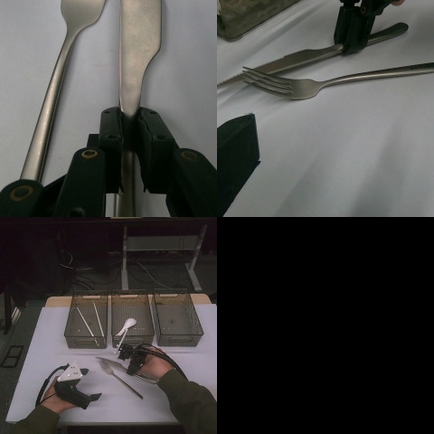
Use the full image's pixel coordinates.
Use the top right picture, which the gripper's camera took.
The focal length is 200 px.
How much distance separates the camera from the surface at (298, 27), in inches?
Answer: 9.4 in
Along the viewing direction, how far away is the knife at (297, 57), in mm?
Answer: 199 mm
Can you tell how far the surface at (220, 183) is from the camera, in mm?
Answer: 66 mm
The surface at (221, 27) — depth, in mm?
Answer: 208 mm
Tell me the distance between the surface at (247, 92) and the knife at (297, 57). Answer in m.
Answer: 0.060 m
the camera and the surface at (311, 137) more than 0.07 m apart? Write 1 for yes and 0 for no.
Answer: 1
